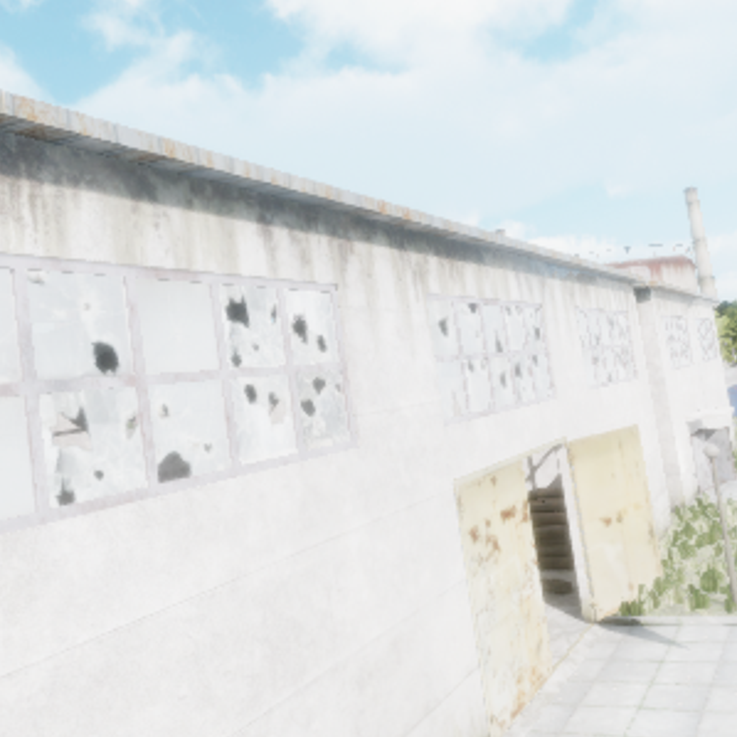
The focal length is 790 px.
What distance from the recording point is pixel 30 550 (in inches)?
244

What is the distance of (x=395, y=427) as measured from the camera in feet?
35.8

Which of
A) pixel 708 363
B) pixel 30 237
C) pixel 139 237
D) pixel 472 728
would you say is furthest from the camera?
pixel 708 363

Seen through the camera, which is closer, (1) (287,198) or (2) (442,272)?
(1) (287,198)

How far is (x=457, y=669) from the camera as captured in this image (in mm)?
11434

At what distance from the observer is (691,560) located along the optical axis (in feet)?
65.0

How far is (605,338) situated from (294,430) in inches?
727

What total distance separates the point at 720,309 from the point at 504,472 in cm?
5981

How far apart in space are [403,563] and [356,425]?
6.55 feet

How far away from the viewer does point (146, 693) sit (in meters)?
6.90

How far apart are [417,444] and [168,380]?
4.66 m

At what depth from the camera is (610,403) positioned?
20.5 m

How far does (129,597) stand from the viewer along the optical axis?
6878 millimetres

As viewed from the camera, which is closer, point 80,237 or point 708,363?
point 80,237

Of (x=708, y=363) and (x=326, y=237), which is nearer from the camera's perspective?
(x=326, y=237)

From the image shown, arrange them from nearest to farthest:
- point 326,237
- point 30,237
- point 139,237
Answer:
point 30,237 → point 139,237 → point 326,237

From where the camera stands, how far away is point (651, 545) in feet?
59.8

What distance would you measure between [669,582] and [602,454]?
3.59 metres

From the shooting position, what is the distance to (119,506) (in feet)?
22.7

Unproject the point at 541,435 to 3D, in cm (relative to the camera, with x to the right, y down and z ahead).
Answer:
(353, 132, 1571)

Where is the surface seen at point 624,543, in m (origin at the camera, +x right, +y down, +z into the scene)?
(5.86, 3.93, 17.59)

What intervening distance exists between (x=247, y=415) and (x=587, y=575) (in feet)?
62.5

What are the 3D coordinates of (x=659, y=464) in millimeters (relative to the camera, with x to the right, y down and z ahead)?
(9266, 3010, 24357)
